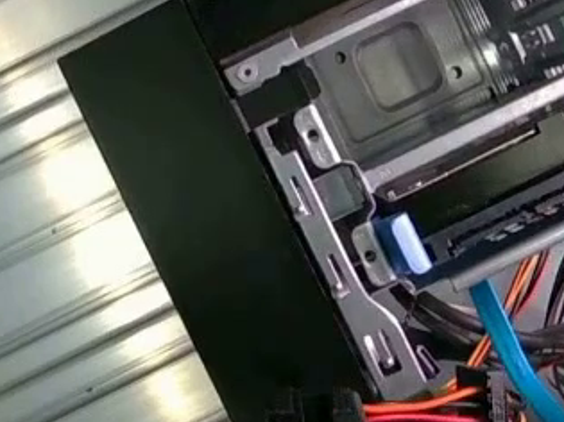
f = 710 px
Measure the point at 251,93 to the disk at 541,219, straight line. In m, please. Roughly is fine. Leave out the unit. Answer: 0.09
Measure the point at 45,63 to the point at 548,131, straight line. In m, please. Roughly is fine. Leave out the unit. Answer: 0.25
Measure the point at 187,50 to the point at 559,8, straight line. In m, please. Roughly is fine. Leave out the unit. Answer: 0.18
